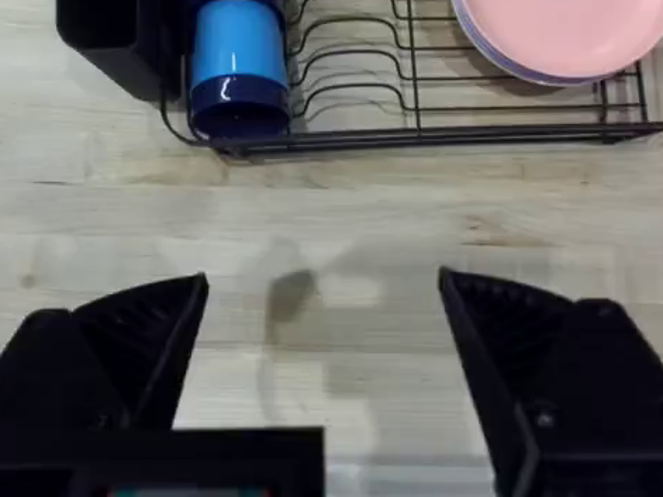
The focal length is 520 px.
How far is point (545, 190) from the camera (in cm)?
43.1
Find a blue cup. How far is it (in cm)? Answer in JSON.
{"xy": [240, 75], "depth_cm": 35.0}
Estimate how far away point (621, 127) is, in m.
0.386
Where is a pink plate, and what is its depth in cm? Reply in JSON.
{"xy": [573, 33], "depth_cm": 40.2}
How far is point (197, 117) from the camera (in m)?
0.368
